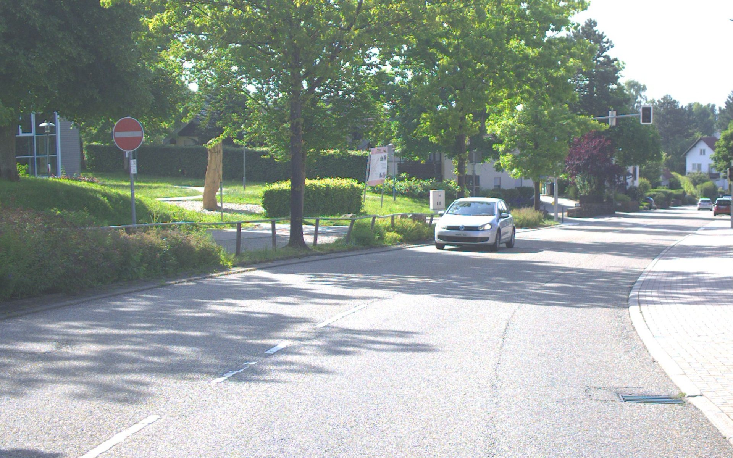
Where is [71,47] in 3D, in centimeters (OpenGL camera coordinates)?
(-878, 527, -3918)

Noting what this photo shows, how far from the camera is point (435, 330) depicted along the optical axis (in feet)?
49.0

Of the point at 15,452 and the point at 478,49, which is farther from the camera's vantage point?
the point at 478,49

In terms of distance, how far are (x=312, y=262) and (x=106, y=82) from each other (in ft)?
58.3

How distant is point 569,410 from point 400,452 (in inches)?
83.8

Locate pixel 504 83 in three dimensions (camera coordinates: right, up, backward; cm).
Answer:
(528, 525, -4914)

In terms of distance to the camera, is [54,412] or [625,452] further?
[54,412]

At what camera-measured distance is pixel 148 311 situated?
647 inches

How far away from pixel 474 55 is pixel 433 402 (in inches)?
1432

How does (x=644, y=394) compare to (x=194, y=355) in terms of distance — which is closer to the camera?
(x=644, y=394)

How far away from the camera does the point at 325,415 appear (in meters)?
9.13

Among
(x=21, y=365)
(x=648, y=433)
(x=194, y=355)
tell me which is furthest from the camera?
(x=194, y=355)

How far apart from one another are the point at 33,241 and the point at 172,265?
5089mm

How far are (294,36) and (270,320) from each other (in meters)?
13.8

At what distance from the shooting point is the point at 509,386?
424 inches

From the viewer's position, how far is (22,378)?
1061 centimetres

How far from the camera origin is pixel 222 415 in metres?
9.04

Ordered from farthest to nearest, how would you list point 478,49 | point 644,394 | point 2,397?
1. point 478,49
2. point 644,394
3. point 2,397

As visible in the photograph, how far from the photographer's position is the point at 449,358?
41.0 ft

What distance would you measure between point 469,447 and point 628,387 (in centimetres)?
328

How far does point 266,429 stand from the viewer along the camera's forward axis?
338 inches

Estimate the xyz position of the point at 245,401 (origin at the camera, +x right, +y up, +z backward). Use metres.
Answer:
(-0.88, -1.31, -9.73)

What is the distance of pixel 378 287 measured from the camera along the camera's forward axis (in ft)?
69.1
